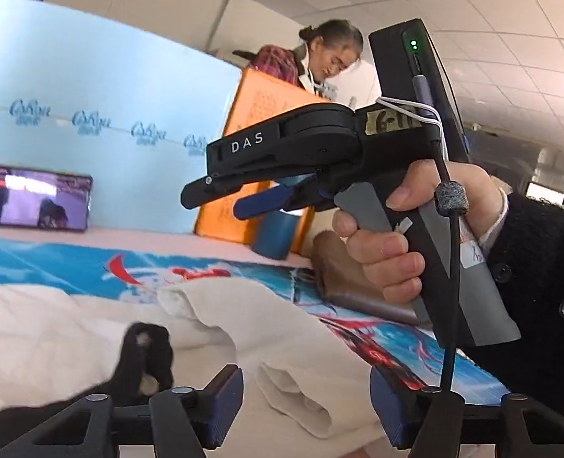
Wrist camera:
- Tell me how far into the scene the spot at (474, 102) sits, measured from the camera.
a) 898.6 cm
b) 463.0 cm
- b
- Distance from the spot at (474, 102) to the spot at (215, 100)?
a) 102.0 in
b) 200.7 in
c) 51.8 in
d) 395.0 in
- b
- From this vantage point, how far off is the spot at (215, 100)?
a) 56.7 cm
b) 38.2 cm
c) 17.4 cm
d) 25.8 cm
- a
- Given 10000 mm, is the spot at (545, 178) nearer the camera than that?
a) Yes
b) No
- a
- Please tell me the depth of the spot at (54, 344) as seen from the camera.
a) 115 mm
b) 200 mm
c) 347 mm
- b
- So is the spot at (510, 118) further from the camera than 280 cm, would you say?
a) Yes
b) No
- a
